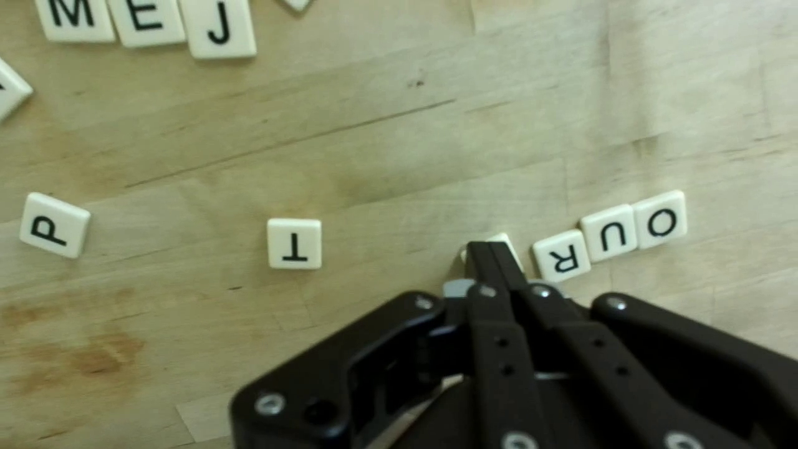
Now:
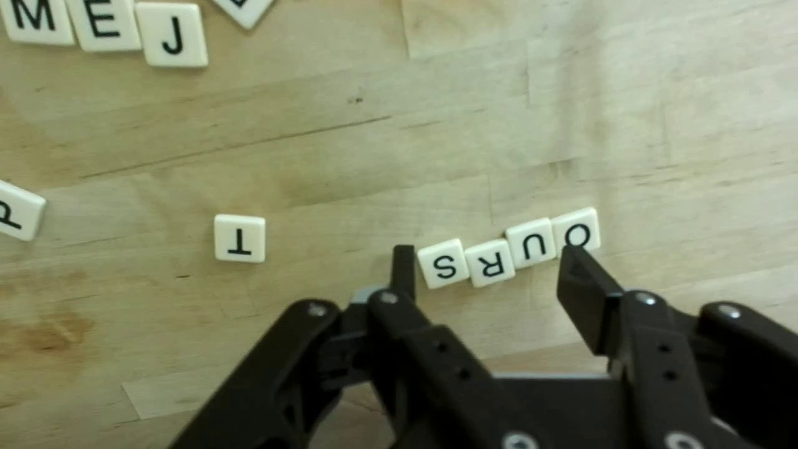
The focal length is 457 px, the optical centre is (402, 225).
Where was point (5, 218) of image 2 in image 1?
[49, 235]
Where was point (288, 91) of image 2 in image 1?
[344, 78]
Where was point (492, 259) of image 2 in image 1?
[565, 253]
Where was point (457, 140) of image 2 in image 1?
[529, 122]
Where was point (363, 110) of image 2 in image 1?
[425, 94]
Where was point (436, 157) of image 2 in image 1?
[506, 142]
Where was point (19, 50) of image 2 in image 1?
[57, 51]
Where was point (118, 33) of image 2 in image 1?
[161, 25]
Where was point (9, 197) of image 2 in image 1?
[52, 213]
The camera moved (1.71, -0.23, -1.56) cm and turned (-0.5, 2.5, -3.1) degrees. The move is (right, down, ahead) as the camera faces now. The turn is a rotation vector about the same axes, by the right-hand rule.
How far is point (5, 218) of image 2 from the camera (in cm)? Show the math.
Match in image 1: (49, 235)
Lens distortion: small
Corrected for the turn = (49, 235) rotated by (0.5, -2.5, 3.1) degrees = (16, 211)
Shift in x = 16 − 5 = 11 px
Pixels from centre = 16 − 402 = -386 px
Depth = (focal length × move right − pixels from centre × move ahead) / shift = (457 × 1.71 − (-386) × (-1.56)) / 11 = (781.47 − 602.16) / 11 = 179.31 / 11 = 16.3 cm
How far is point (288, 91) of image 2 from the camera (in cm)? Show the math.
Match in image 1: (344, 78)
Lens distortion: small
Corrected for the turn = (344, 78) rotated by (0.5, -2.5, 3.1) degrees = (332, 69)
Shift in x = 332 − 288 = 44 px
Pixels from centre = 332 − 402 = -70 px
Depth = (focal length × move right − pixels from centre × move ahead) / shift = (457 × 1.71 − (-70) × (-1.56)) / 44 = (781.47 − 109.2) / 44 = 672.27 / 44 = 15.3 cm
